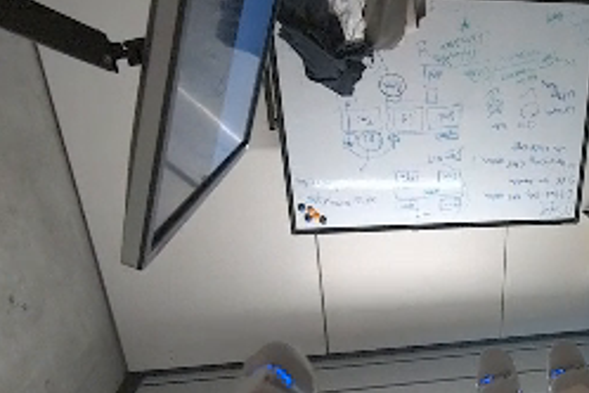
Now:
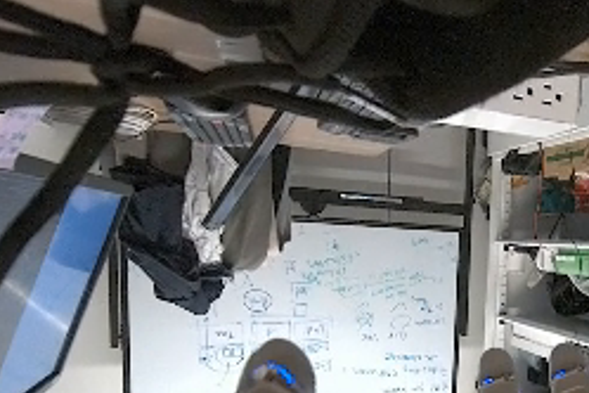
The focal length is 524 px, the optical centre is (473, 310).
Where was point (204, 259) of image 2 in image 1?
[348, 36]
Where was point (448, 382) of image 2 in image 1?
[574, 176]
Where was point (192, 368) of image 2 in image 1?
[339, 152]
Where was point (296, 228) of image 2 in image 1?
[429, 3]
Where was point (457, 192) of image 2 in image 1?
out of view
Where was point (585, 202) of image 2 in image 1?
out of view
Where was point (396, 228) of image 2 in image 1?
[530, 1]
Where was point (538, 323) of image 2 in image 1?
out of view
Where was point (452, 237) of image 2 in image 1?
out of view
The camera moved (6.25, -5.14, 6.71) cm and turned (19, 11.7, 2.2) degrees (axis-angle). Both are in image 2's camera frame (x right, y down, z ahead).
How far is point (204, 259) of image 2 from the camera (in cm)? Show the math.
Match in image 1: (348, 36)
Lens distortion: small, but non-square pixels can throw off triangulation
Depth ≈ 137.2 cm
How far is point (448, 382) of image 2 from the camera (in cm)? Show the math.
Match in image 1: (574, 176)
Lens distortion: small, but non-square pixels can throw off triangulation
Depth ≈ 220.8 cm
